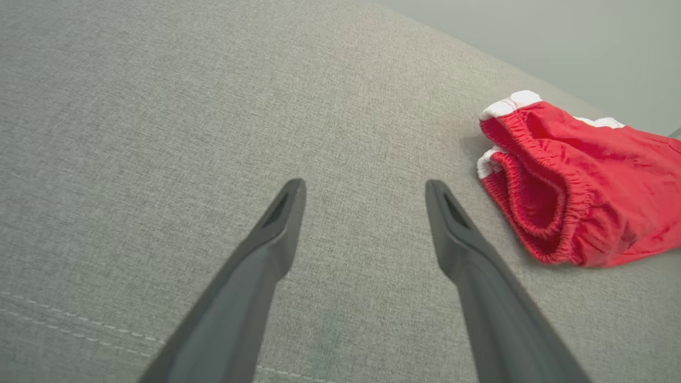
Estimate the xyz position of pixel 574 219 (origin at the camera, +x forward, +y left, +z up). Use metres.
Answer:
(0.175, -0.144, -0.018)

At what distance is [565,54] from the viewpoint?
0.637m

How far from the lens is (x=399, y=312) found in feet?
0.550

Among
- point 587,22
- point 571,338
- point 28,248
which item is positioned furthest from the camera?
point 587,22

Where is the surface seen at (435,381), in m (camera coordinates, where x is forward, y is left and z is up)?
(0.164, -0.052, -0.103)

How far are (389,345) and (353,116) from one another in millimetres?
148

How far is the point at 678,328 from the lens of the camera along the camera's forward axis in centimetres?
21.1

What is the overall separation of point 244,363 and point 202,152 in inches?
5.44

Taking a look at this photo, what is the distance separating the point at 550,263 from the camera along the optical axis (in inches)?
7.41

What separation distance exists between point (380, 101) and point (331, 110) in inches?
1.76

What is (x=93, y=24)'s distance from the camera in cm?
20.2

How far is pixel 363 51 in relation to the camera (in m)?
0.269

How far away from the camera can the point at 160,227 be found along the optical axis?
0.155m

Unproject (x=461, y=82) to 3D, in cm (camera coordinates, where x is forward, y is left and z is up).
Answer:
(29.1, -12.3, 11.0)

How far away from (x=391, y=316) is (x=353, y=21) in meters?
0.285

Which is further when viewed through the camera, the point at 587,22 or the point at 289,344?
the point at 587,22

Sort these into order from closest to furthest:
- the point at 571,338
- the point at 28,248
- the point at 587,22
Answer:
the point at 28,248, the point at 571,338, the point at 587,22

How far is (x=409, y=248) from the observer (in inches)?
7.11

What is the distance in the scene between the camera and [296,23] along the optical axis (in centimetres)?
26.4

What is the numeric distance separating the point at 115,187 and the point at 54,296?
55 millimetres

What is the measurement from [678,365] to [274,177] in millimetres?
321

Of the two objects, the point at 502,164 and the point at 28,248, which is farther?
the point at 502,164

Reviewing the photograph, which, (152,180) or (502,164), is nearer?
(152,180)
